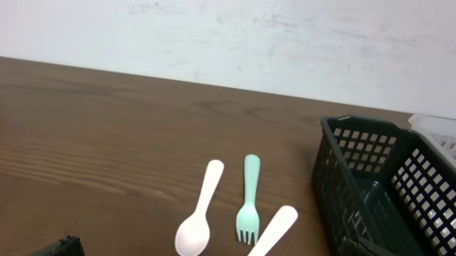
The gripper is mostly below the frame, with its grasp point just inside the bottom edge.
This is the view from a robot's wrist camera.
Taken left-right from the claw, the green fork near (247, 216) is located 0.041 m right.
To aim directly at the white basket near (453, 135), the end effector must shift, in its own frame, down.
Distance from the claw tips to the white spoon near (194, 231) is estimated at 0.191 m.
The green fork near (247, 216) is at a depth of 0.309 m.
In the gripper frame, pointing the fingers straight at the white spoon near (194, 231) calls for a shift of 0.016 m left and 0.122 m down.
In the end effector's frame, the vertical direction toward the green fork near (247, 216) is down.
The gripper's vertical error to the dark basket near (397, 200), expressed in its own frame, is 0.136 m down.
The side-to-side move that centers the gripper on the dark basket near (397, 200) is 0.240 m right.
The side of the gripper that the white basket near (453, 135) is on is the right.
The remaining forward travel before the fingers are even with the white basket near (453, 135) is 0.281 m.
